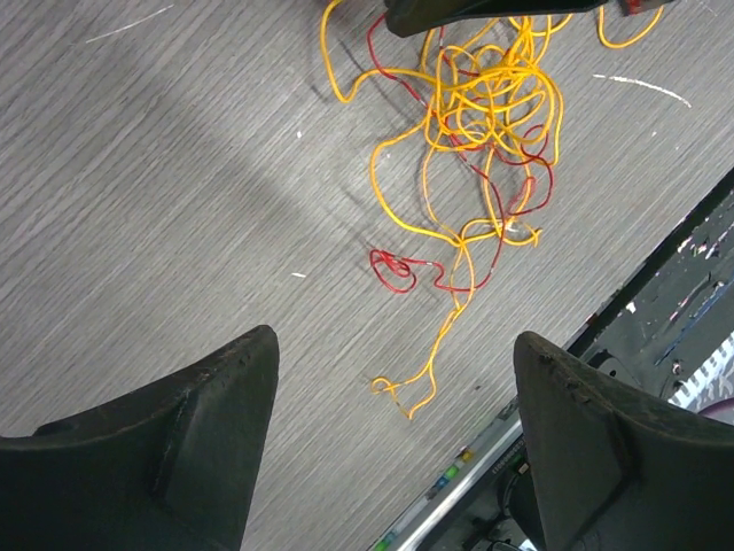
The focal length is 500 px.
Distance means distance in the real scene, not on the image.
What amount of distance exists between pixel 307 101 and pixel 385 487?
0.778 feet

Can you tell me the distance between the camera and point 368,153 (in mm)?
249

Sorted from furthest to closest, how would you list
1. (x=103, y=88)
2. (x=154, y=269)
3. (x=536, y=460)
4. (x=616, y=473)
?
1. (x=154, y=269)
2. (x=103, y=88)
3. (x=536, y=460)
4. (x=616, y=473)

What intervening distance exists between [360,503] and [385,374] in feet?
0.303

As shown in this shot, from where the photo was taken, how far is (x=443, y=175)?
264 mm

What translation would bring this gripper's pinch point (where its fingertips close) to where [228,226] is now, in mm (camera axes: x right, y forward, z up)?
(-73, 92, 42)

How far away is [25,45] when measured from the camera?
199mm

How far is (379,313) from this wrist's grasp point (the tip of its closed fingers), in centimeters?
12.9

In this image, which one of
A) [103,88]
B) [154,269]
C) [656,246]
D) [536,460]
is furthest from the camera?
[656,246]

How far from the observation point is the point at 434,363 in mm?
300

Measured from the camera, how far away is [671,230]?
0.323 meters

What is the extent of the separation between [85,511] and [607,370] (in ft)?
1.106

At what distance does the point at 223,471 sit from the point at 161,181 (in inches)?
6.24

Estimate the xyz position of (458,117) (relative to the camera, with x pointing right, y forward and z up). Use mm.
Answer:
(48, 255, 82)

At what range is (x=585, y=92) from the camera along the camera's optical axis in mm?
272

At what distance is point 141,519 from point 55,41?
19.9cm

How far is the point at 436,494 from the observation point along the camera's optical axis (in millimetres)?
334

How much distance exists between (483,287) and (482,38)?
0.136 m

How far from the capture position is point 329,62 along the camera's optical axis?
0.230 metres

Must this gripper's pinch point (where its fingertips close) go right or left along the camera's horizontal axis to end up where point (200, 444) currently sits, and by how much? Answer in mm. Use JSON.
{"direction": "left", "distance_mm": 39}

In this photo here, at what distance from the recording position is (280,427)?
0.926 ft

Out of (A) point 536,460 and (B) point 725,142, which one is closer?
(A) point 536,460

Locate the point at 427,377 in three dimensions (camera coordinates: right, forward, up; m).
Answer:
(0.037, 0.301, -0.062)

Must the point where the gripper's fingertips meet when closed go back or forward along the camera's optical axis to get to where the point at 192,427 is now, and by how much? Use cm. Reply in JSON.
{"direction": "back", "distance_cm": 5.9}

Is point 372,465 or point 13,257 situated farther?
point 372,465

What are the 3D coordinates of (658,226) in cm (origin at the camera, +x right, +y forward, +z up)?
(19.6, 31.9, 3.3)
